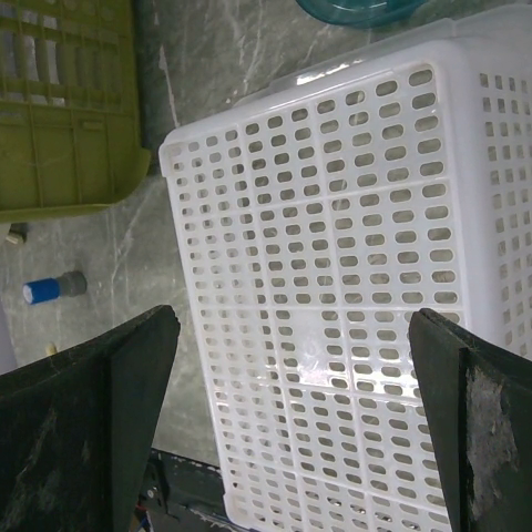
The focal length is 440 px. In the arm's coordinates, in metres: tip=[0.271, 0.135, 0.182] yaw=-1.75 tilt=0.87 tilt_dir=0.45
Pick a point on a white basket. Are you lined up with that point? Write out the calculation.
White basket: at (406, 176)
Going straight down, the gripper lands at: (388, 273)
Error right in the picture: about 0.006 m
Error up in the picture: about 0.045 m
Picture right, in the arm's axes = (cos(yaw), sin(yaw)) = (cos(-1.75), sin(-1.75)) = (-0.178, -0.984)
Picture up, in the arm's axes = (-sin(yaw), cos(yaw)) = (0.984, -0.178)
Move = error right * picture right + error up * picture up = 0.006 * (-0.178, -0.984) + 0.045 * (0.984, -0.178) = (0.043, -0.014) m
New position = tip + move = (0.271, 0.135) + (0.043, -0.014) = (0.314, 0.121) m
Length of the move = sqrt(0.043^2 + (-0.014)^2) = 0.045 m
Lined up (within 0.02 m)? 0.045 >= 0.02, so no
